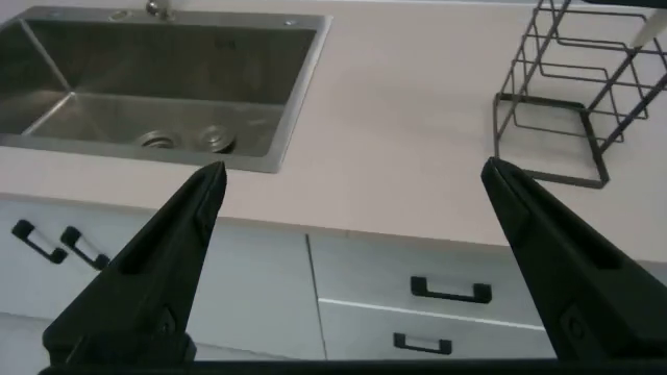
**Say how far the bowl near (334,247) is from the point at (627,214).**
No bowl in view

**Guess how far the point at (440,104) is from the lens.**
~465 mm

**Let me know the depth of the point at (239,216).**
~350 mm

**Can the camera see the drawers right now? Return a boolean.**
True

